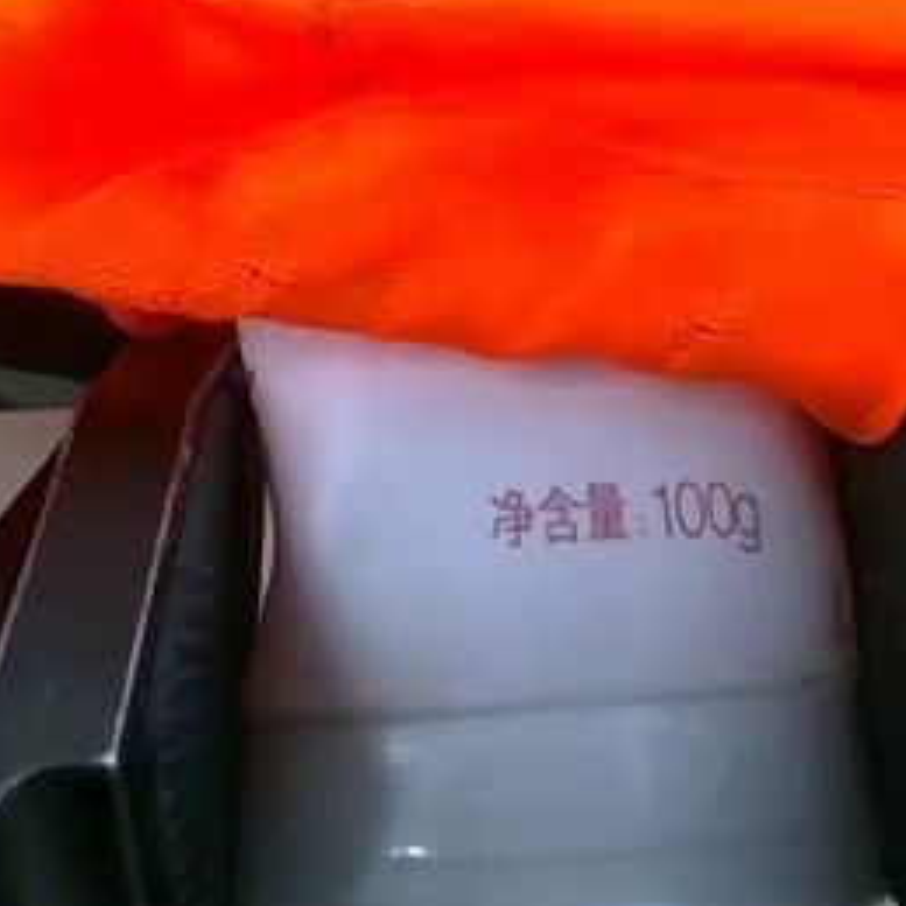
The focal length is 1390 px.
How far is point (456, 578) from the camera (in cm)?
7.2
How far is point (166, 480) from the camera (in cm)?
7.1
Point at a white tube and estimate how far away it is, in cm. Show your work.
Position in the image: (550, 669)
Opposite edges: (258, 646), (853, 650)
Size in pixels = sqrt((853 - 258)^2 + (650 - 646)^2) = 595 px
True size ≈ 3.3 cm
Distance from the camera = focal length * true size / size in pixels = 1390 * 3.3 / 595 = 7.7 cm
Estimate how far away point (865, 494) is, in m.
0.080
